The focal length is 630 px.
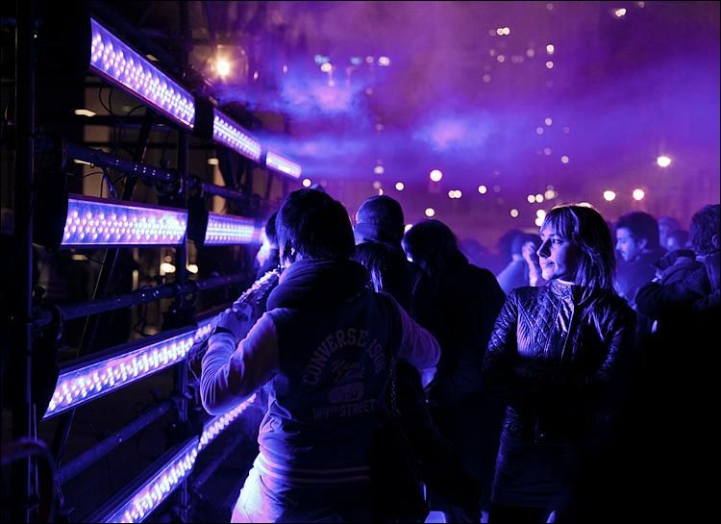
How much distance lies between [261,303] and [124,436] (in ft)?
4.60

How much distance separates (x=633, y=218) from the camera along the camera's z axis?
602cm

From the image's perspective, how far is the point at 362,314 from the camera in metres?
2.23

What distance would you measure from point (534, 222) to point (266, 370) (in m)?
40.3

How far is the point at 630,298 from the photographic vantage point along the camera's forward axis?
6016mm

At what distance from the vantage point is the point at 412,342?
2.48 metres

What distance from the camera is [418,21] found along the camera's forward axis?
13406 millimetres

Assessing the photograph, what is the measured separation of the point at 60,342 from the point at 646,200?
24877mm

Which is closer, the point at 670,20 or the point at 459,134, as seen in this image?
the point at 670,20

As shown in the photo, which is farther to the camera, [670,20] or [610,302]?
[670,20]

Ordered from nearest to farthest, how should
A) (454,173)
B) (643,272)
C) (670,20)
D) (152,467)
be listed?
(152,467)
(643,272)
(670,20)
(454,173)

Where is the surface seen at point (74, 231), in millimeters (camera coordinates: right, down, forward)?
(-1213, -131, 2680)

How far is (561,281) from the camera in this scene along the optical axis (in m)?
2.88

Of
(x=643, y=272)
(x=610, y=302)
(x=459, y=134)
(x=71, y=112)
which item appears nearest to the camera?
(x=610, y=302)

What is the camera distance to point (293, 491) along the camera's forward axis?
7.08ft

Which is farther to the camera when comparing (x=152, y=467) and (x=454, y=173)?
(x=454, y=173)

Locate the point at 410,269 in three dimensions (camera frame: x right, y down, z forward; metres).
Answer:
(0.30, 0.05, 3.89)

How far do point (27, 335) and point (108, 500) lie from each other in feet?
4.24

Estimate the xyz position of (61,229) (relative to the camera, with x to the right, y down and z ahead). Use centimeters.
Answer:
(-120, -13, 253)

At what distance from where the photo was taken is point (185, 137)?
4387mm

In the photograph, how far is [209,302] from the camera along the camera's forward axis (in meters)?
7.43

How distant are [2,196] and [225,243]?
6940 millimetres

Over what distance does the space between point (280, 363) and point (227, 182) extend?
4741 mm
